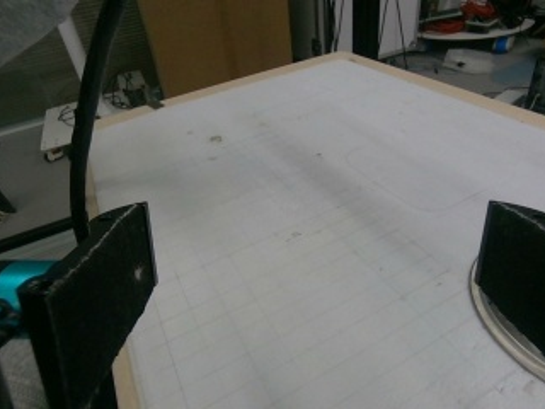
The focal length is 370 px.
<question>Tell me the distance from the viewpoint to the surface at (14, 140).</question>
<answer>It's about 93.7in away.</answer>
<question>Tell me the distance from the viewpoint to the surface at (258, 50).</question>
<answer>It's about 79.7in away.</answer>
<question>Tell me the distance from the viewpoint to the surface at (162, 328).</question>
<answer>It's about 10.9in away.</answer>
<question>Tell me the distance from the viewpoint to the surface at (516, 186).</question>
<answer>It's about 14.2in away.</answer>
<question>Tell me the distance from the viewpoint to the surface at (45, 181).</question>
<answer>It's about 73.5in away.</answer>
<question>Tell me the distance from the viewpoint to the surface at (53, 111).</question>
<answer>It's about 98.1in away.</answer>
